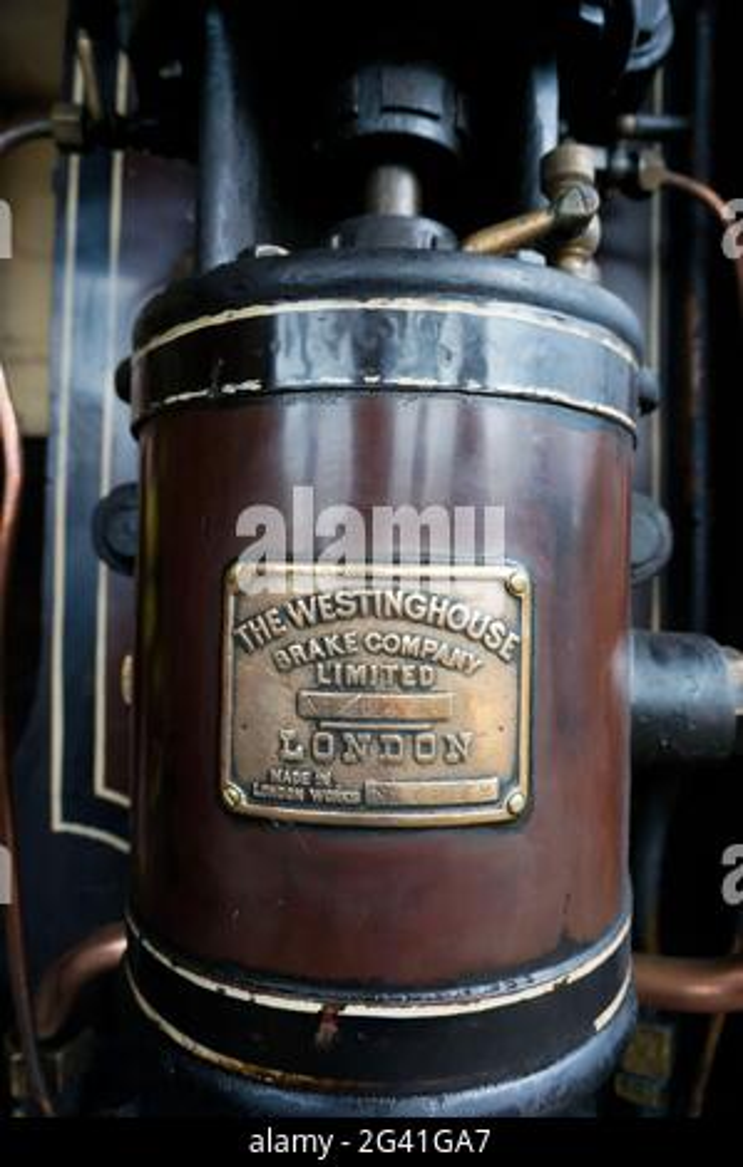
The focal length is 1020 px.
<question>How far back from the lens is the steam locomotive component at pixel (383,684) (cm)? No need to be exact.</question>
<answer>51 cm</answer>
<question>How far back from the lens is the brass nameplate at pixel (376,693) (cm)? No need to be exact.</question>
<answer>51 cm</answer>
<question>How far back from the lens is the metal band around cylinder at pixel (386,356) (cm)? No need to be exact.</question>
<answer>52 cm</answer>
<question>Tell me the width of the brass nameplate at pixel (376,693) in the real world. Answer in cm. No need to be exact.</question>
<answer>15 cm</answer>
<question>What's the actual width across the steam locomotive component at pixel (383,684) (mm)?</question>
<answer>252 mm</answer>
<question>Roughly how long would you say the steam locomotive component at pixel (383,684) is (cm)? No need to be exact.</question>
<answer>44 cm</answer>
